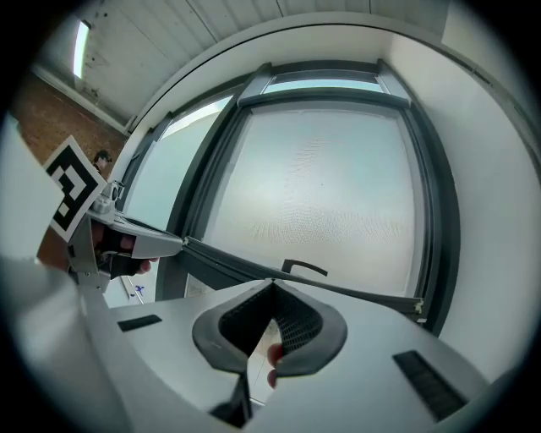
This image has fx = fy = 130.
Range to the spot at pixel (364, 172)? approx. 36.5 cm
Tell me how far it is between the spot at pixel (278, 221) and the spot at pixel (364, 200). approx. 28.4 cm
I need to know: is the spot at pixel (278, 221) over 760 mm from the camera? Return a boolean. false
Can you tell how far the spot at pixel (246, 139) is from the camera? approx. 57.3 cm
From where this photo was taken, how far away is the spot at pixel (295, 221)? approx. 39.7 cm
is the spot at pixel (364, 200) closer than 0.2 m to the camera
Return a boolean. false
